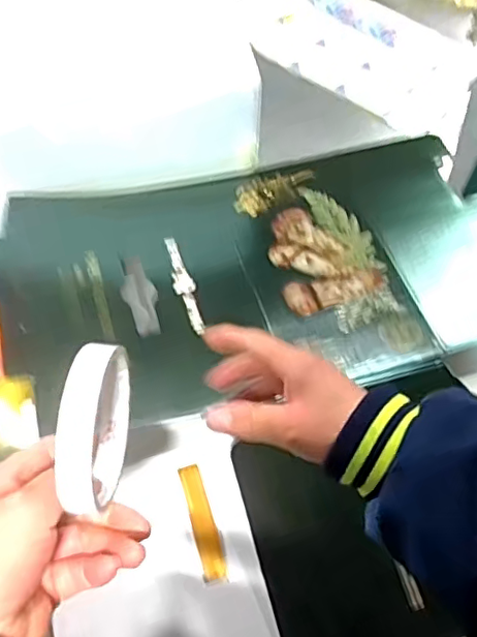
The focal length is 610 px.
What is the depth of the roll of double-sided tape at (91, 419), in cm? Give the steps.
Endpoints: (102, 343), (82, 515)
Actual size ~ 8.9 cm
Size in the image = sqrt((102 - 82)**2 + (515 - 343)**2) = 173 px
Distance = focal length * actual size / size in the image = 610 * 8.9 / 173 = 31.4 cm
